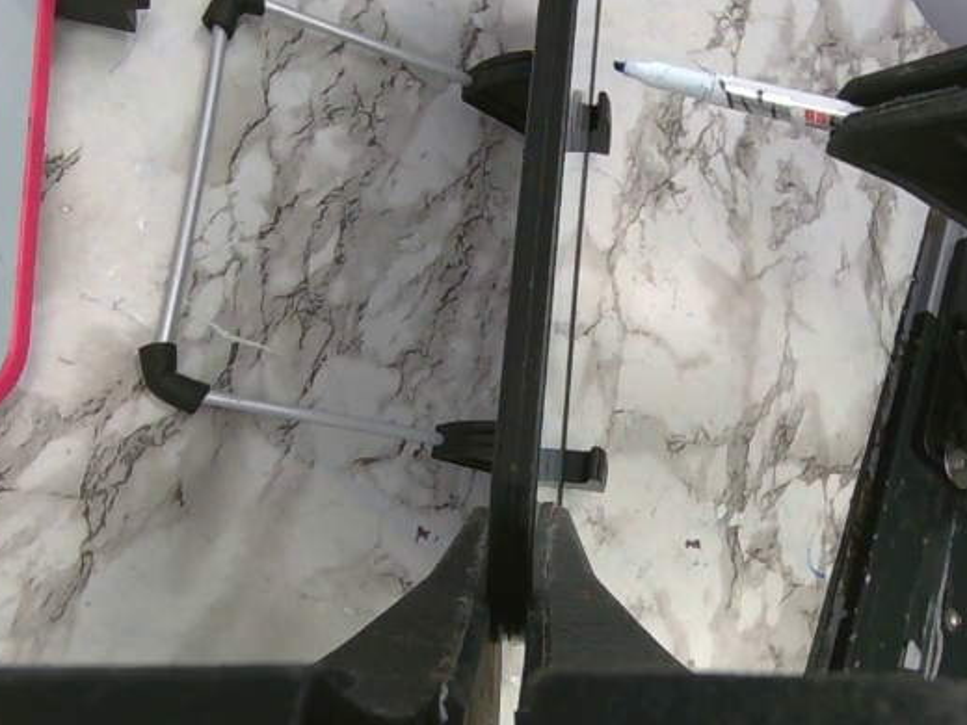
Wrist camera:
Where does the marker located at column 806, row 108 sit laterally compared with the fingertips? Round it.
Roughly 9 cm right for the marker located at column 806, row 108.

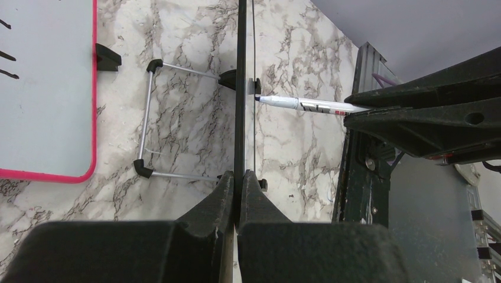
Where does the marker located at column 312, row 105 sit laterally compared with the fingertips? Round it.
Roughly 5 cm right for the marker located at column 312, row 105.

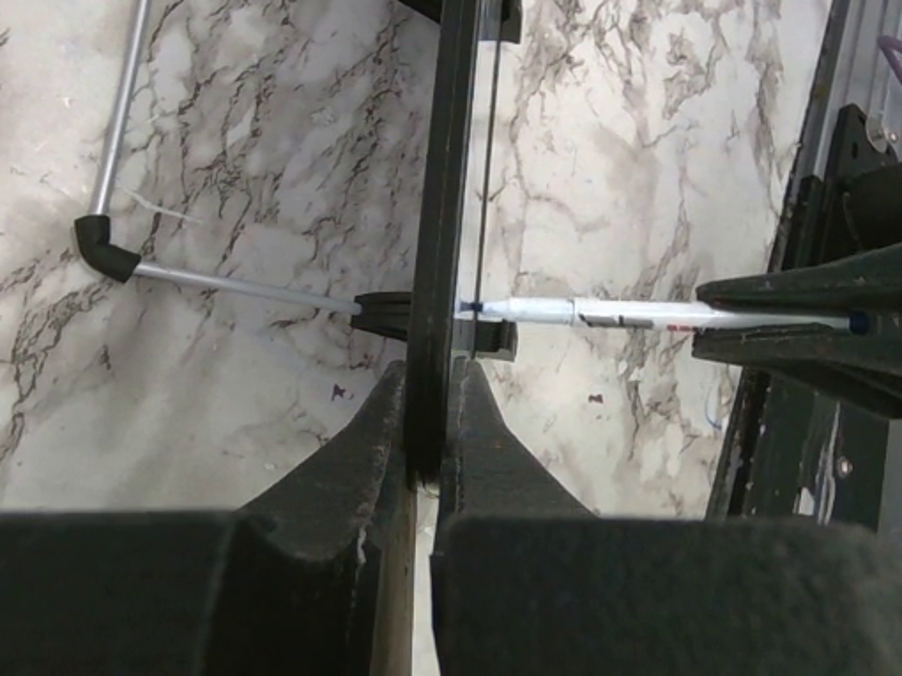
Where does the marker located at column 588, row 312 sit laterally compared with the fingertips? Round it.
Roughly 4 cm right for the marker located at column 588, row 312.

